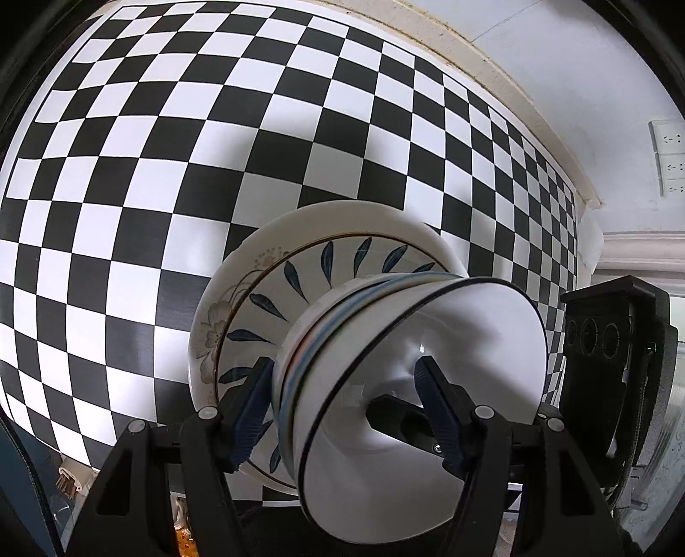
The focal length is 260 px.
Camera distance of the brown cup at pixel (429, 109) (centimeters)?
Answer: Not visible
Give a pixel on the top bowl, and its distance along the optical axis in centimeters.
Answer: (392, 364), 14.6 cm
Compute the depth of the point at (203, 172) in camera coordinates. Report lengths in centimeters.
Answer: 14.3
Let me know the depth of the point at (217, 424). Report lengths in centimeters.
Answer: 7.0
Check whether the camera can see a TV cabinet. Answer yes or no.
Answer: No
